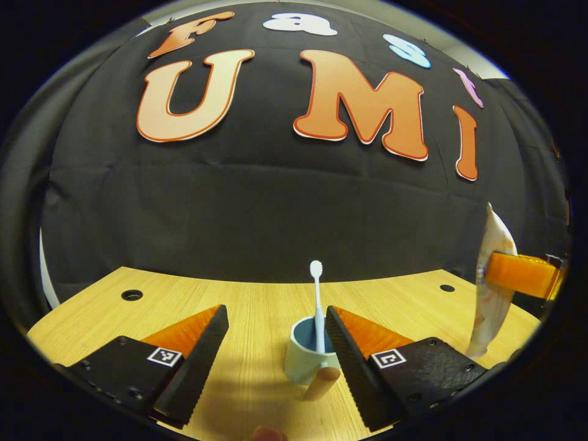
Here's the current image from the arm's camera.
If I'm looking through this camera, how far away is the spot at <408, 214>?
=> approximately 0.507 metres
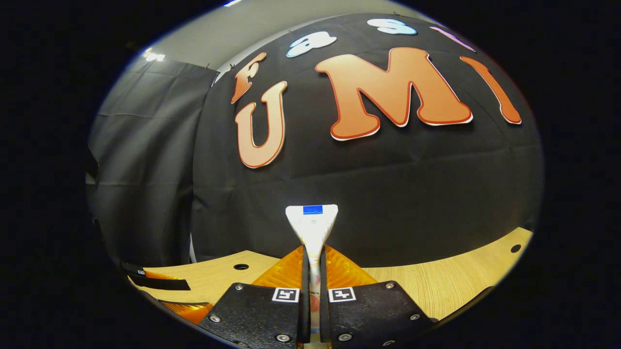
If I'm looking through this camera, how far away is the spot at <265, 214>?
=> approximately 0.471 metres
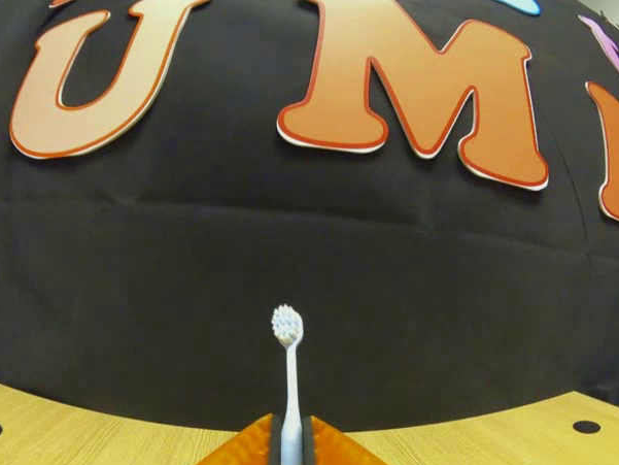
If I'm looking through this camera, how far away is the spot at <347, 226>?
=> approximately 0.375 metres
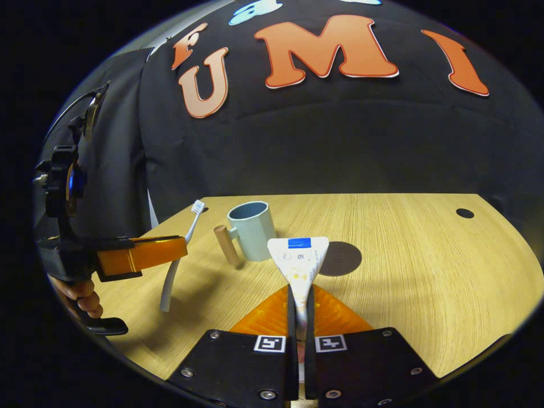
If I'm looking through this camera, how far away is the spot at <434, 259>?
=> approximately 0.188 metres
